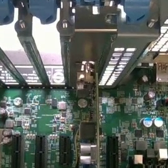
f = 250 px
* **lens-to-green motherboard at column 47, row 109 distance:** 21.9 centimeters.
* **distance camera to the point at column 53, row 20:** 11.6 centimeters.
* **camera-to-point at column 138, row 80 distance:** 22.7 centimeters.
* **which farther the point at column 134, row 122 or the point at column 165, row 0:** The point at column 134, row 122.
